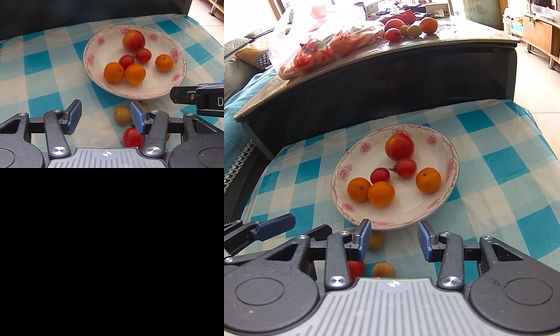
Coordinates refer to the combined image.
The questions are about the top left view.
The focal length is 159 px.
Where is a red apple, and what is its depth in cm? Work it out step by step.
Pixel: (133, 40)
Edge pixels: (125, 49), (141, 33)
Size in pixels = sqrt((141 - 125)^2 + (49 - 33)^2) = 23 px
Real size ≈ 4.4 cm
Depth = focal length * real size / size in pixels = 159 * 4.4 / 23 = 30.4 cm
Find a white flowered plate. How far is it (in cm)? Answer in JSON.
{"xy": [94, 70], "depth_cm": 26.5}
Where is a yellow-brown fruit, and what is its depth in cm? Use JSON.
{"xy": [121, 115], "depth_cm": 21.0}
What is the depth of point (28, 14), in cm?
31.9
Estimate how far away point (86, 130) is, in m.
0.211
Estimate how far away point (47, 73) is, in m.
0.278
